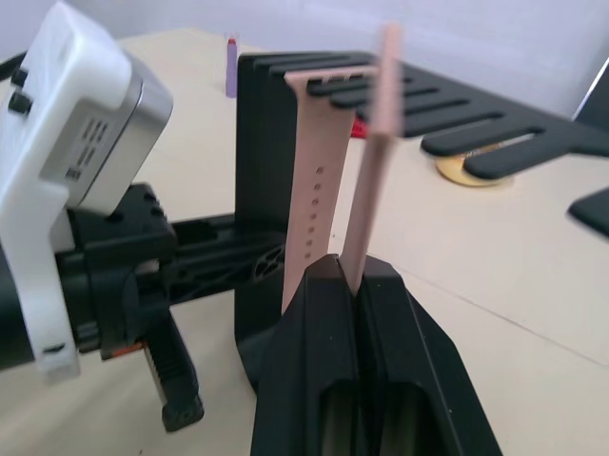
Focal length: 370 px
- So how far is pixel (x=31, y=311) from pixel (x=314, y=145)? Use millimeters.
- Approx. 95 mm
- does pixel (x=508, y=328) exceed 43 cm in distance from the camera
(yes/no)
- No
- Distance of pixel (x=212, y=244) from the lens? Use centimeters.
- Approx. 15.2 cm
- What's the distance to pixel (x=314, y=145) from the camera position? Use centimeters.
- Approx. 12.1 cm
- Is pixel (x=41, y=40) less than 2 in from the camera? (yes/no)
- No
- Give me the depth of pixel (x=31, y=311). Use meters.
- Approx. 0.103 m
